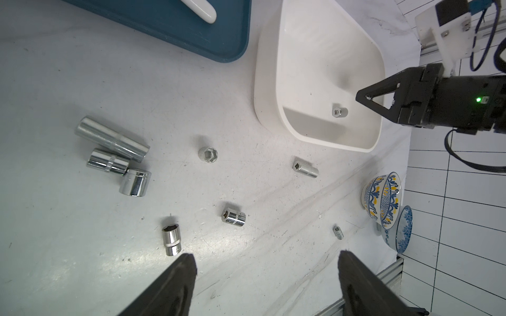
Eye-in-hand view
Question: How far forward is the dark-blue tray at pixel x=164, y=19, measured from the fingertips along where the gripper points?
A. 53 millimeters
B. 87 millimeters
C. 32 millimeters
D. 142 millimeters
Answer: D

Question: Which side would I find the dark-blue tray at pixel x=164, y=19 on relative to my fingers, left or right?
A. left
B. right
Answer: A

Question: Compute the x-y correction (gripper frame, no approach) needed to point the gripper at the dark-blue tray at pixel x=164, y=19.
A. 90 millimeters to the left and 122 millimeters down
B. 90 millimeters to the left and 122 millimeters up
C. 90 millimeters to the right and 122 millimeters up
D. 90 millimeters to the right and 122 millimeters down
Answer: B

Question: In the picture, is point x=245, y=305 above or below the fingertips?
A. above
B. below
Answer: B

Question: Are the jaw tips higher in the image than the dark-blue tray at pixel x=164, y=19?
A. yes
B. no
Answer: B

